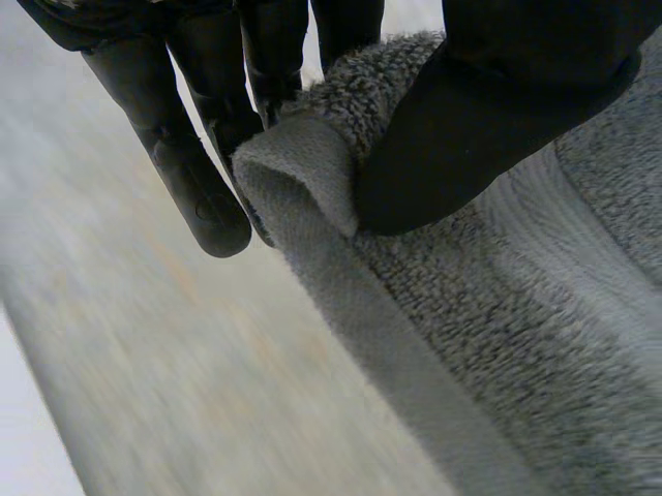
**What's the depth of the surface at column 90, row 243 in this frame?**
58.3 centimeters

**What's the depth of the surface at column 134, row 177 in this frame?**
61.4 centimeters

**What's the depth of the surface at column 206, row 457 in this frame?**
49.7 centimeters

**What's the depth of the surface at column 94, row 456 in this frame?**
50.1 centimeters

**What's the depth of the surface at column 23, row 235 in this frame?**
58.5 centimeters

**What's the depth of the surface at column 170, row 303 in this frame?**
55.8 centimeters

